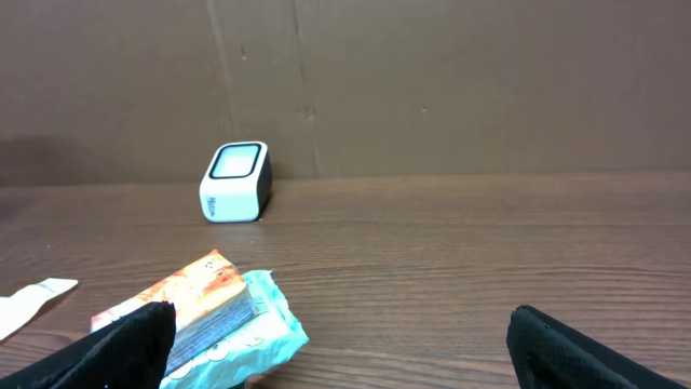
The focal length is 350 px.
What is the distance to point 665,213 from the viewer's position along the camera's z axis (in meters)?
0.433

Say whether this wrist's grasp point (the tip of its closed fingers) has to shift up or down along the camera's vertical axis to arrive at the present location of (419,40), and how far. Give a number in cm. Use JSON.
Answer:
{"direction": "up", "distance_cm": 26.3}

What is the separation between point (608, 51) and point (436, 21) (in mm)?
241

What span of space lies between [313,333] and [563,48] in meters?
0.507

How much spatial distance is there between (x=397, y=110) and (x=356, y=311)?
0.350m

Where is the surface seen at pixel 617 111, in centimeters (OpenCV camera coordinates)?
(40.8, -12.1, 51.5)

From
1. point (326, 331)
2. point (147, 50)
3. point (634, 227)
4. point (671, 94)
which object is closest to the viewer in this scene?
point (326, 331)

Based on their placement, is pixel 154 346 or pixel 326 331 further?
pixel 326 331

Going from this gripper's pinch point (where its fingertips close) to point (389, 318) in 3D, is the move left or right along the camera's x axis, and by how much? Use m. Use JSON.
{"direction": "right", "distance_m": 0.044}

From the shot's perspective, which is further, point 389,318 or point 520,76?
point 520,76

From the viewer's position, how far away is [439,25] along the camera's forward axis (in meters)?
0.508

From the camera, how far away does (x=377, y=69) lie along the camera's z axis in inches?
21.71

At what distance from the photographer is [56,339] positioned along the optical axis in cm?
34.8

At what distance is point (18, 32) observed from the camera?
2.100ft

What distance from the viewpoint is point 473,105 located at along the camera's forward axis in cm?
54.8

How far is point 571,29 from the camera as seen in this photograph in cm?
48.1

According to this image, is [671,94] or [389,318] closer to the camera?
[389,318]

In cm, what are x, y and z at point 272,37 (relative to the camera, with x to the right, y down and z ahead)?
(-11.2, -24.9, 55.9)

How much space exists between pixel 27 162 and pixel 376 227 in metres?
0.814

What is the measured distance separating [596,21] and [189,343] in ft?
1.975

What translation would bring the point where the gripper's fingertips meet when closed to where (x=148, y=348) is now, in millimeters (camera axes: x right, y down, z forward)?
(-47, 3, -11)

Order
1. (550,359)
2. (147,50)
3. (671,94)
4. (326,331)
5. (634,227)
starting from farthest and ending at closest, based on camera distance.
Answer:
(147,50)
(671,94)
(634,227)
(326,331)
(550,359)

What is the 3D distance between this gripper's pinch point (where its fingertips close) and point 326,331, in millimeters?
247

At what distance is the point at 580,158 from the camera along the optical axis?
0.553 m

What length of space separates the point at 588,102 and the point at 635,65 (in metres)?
0.069

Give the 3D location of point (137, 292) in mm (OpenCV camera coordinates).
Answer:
(-237, 115, 403)

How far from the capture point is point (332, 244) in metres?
0.449
